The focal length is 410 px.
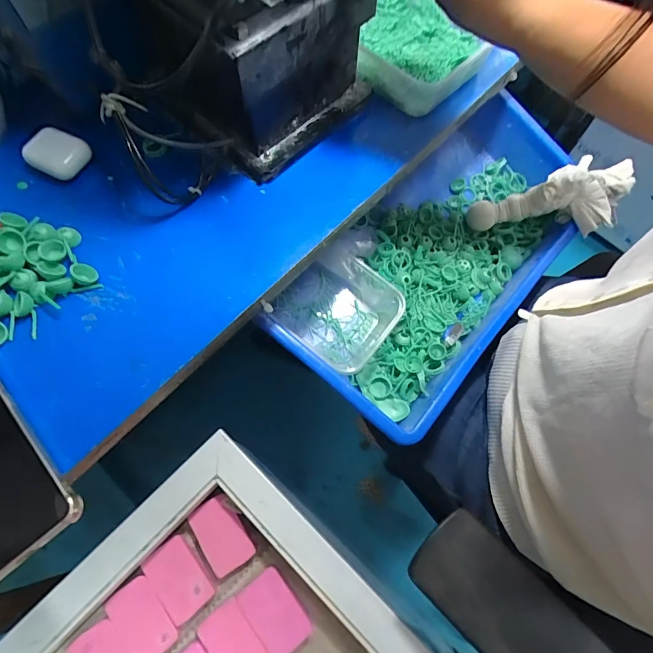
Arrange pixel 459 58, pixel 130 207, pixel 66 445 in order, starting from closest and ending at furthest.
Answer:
pixel 66 445
pixel 130 207
pixel 459 58

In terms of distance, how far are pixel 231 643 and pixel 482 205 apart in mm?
566

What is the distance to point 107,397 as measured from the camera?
0.303 m

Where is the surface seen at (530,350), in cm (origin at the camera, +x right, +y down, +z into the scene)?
(18.4, 2.1, 36.5)

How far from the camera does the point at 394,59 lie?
40.8cm

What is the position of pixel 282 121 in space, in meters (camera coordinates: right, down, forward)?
(-0.039, -0.182, 0.365)

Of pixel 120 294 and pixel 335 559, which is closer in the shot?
pixel 120 294

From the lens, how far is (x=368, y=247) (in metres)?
0.501

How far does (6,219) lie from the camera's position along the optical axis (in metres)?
0.355

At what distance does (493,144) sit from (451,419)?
38.5cm

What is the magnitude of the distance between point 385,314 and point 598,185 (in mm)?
304

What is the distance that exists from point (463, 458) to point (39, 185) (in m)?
0.494

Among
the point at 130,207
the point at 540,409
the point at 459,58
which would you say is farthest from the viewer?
the point at 459,58

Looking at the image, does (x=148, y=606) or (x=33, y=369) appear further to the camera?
(x=148, y=606)

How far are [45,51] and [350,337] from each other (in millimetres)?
378

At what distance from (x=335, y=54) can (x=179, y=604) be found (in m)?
0.531

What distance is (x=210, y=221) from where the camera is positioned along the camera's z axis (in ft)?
1.199

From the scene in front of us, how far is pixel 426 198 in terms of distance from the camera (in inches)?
21.86

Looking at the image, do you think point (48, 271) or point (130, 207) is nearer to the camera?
point (48, 271)

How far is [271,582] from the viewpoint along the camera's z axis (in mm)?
403

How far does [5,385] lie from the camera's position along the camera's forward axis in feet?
0.981

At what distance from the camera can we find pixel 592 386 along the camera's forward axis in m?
0.242

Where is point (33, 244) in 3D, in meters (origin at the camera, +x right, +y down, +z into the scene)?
(-0.242, -0.067, 0.341)
